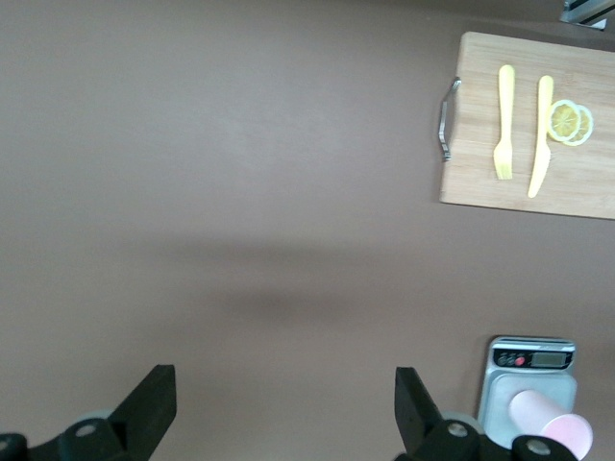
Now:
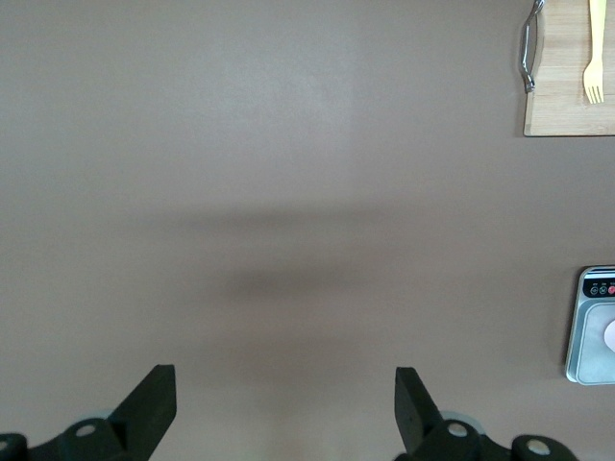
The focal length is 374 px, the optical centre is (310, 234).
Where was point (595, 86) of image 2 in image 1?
[504, 164]
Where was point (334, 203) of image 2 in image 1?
[248, 247]
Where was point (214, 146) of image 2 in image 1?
[130, 177]
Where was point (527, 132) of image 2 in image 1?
[442, 198]
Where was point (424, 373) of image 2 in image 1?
[329, 432]
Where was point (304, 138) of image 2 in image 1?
[222, 180]
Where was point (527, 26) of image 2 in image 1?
[444, 102]
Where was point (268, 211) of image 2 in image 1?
[179, 248]
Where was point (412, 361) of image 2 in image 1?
[318, 418]
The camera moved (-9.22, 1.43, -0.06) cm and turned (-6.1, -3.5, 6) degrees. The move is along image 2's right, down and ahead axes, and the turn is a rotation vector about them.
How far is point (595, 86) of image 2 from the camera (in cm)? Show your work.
Same point in image 1: (504, 164)
Lens distortion: small
With the camera's turn undone = (504, 164) rotated by (6.1, 3.5, -6) degrees = (529, 96)
Parallax in x = 529 - 595 = -66 px
Pixels from centre = 529 - 310 = 219 px
Depth = (focal length * move right - pixels from centre * move ahead) / parallax = (374 * (-9.22) - 219 * (-0.06)) / (-66) = (-3448.28 - (-13.14)) / (-66) = -3435.14 / (-66) = 52.0 cm
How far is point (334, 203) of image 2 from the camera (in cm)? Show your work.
Same point in image 1: (248, 247)
Lens distortion: small
With the camera's turn undone = (248, 247) rotated by (6.1, 3.5, -6) degrees = (271, 212)
Parallax in x = 271 - 334 = -63 px
Pixels from centre = 271 - 310 = -39 px
Depth = (focal length * move right - pixels from centre * move ahead) / parallax = (374 * (-9.22) - (-39) * (-0.06)) / (-63) = (-3448.28 - 2.34) / (-63) = -3450.62 / (-63) = 54.8 cm
